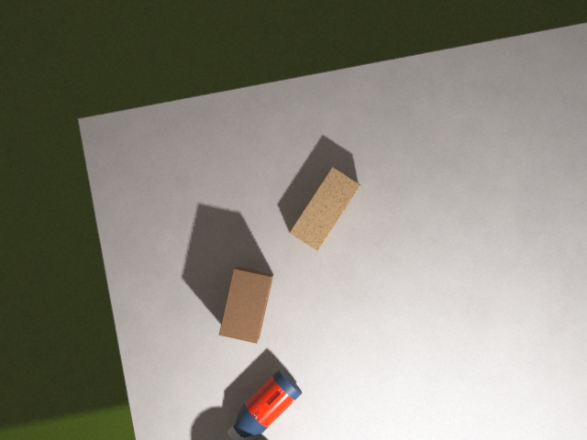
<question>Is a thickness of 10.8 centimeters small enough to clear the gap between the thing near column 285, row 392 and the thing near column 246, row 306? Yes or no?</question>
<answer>No.</answer>
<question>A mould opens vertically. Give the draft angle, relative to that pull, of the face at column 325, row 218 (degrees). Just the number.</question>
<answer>90</answer>
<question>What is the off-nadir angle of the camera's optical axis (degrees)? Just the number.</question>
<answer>2</answer>
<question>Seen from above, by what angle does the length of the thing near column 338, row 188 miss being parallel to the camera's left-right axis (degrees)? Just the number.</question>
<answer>57</answer>
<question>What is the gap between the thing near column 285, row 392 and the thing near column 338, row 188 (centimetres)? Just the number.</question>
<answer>20.5</answer>
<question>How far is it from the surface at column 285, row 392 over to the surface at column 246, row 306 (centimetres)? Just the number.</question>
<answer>15.7</answer>
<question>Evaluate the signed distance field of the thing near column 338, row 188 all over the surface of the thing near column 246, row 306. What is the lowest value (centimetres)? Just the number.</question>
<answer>7.3</answer>
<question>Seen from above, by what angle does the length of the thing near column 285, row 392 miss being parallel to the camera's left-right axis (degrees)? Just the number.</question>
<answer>45</answer>
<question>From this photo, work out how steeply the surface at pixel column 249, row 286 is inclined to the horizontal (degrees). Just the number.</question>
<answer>0</answer>
